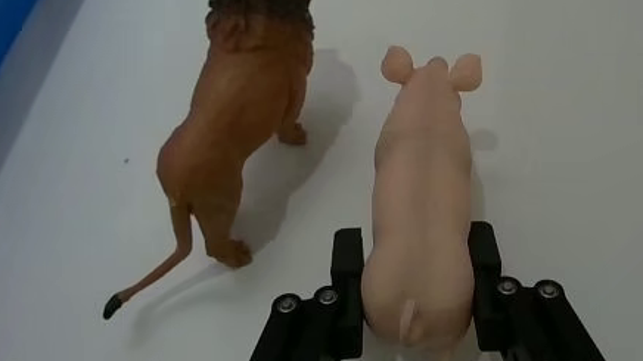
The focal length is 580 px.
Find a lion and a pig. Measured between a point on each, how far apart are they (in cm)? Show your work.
Lion: at (245, 95), depth ≈ 17.1 cm
Pig: at (422, 162), depth ≈ 16.7 cm
Gap in the image plane ≈ 5.5 cm
Depth gap = 17.1 − 16.7 = 0.4 cm
Straight-line distance = √(gap in the image plane² + depth gap²) = √(5.5² + 0.4²) = 5.5 cm
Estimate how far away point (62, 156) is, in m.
0.21
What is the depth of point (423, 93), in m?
0.18
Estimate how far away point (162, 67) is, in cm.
23.5
